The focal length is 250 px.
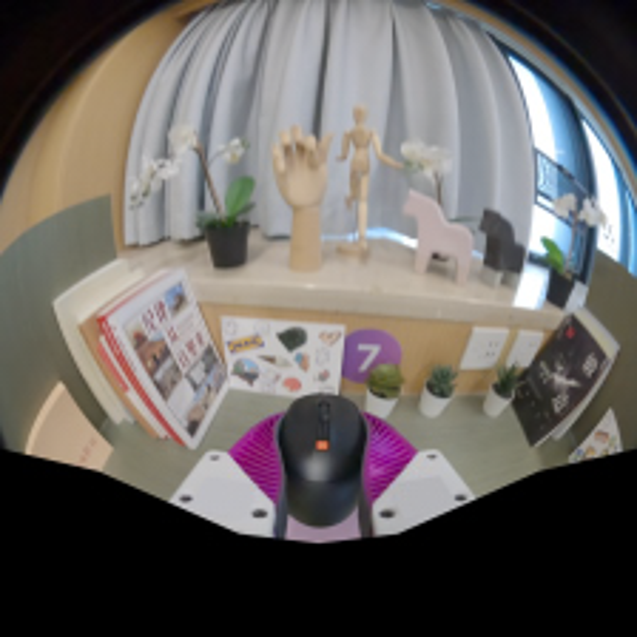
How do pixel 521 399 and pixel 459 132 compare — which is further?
pixel 459 132

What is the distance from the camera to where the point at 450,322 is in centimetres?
37.3

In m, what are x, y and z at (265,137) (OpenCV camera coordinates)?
(-0.149, -0.503, 0.550)

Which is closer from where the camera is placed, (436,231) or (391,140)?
(436,231)

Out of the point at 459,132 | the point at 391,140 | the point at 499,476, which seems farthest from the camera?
the point at 391,140

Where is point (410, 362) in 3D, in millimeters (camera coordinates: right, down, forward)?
(163, 80, 418)

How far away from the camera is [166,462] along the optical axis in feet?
0.963

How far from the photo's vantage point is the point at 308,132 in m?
0.539

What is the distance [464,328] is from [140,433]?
24.06 inches

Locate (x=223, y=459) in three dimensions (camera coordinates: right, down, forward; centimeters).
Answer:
(-4.3, 6.3, 9.2)

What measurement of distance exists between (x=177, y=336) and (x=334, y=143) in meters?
0.596

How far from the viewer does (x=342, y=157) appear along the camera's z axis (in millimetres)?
447

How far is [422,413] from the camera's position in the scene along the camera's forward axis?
0.414 meters

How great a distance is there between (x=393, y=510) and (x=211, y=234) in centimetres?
43.9

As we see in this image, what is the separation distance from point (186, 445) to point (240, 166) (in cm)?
74.2

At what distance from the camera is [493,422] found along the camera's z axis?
37.3cm

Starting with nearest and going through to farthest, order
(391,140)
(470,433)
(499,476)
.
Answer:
1. (499,476)
2. (470,433)
3. (391,140)

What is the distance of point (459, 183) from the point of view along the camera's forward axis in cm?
57.1

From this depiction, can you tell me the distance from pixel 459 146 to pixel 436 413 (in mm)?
681

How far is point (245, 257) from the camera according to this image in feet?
1.453

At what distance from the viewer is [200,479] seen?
74 millimetres

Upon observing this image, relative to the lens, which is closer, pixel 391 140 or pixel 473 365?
pixel 473 365

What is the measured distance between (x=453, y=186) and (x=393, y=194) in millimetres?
207
